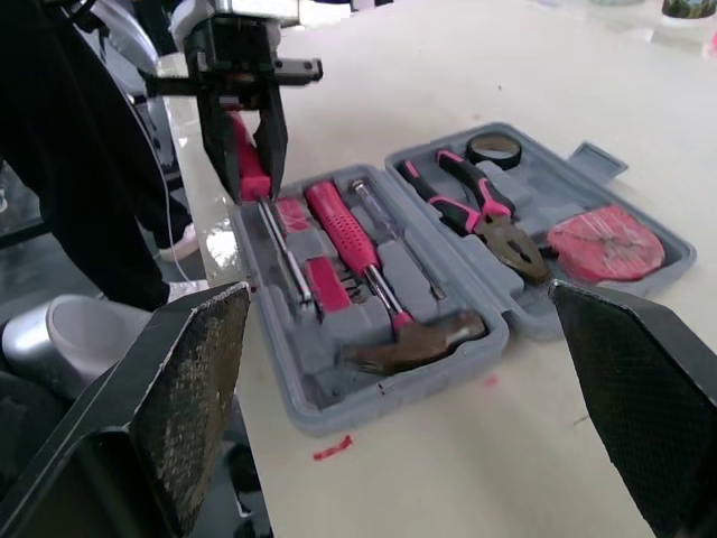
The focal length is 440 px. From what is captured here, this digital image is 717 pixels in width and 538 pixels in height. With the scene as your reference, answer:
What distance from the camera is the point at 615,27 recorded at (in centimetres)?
56.3

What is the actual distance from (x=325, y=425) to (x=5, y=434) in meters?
0.21

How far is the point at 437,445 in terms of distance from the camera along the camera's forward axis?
200 mm

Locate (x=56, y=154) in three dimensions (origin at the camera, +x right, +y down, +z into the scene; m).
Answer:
(-0.630, -0.238, 0.890)

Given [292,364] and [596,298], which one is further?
[292,364]

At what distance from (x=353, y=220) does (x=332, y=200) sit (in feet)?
0.10

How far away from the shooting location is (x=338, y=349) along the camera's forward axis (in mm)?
235

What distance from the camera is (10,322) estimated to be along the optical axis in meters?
0.36

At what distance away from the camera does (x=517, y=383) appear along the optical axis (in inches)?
8.57

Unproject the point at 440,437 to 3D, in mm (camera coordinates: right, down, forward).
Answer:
(37, 78, 202)

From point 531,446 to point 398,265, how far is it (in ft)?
0.41

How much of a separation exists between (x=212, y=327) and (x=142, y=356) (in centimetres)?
1.6

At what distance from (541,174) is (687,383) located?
29.7 cm

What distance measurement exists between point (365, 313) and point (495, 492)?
108 mm

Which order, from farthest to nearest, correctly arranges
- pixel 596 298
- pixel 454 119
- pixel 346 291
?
1. pixel 454 119
2. pixel 346 291
3. pixel 596 298

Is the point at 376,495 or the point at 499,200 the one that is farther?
the point at 499,200

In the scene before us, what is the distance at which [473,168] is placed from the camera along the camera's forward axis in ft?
1.07

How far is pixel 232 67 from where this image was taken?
0.823ft

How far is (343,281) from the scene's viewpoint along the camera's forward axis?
0.27 m

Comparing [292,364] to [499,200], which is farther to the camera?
[499,200]

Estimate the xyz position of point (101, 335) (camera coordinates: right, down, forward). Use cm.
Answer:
(-21.9, 5.6, 36.4)

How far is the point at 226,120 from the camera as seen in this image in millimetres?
261

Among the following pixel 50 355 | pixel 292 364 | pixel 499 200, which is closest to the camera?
pixel 292 364
